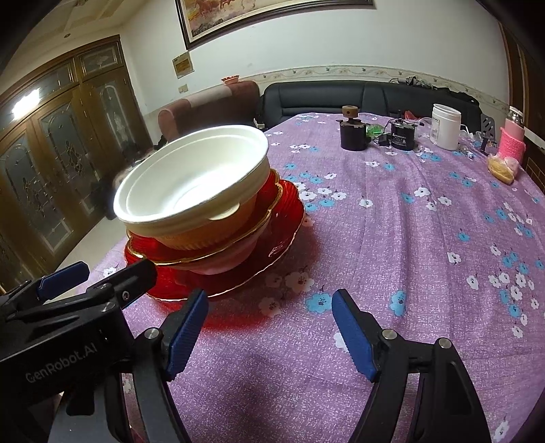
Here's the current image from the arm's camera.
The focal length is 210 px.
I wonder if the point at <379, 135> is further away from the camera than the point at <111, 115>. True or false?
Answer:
False.
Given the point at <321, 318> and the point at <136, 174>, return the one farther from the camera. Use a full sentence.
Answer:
Between the point at <321, 318> and the point at <136, 174>, the object deeper in the scene is the point at <136, 174>.
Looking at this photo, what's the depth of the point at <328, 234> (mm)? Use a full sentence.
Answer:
The photo places the point at <328, 234> at a depth of 229 millimeters.
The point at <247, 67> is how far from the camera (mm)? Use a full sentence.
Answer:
The point at <247, 67> appears at a camera distance of 1526 millimeters.
